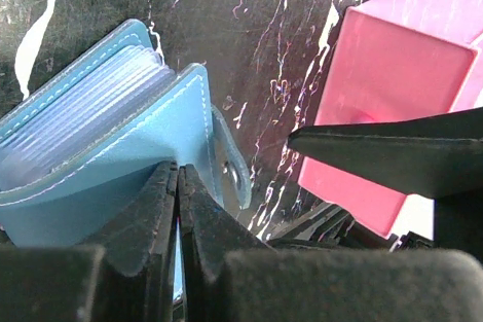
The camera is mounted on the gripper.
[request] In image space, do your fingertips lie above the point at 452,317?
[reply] yes
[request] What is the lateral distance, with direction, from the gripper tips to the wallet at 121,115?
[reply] 1.5 cm left
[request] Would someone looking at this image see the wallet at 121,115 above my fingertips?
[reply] yes
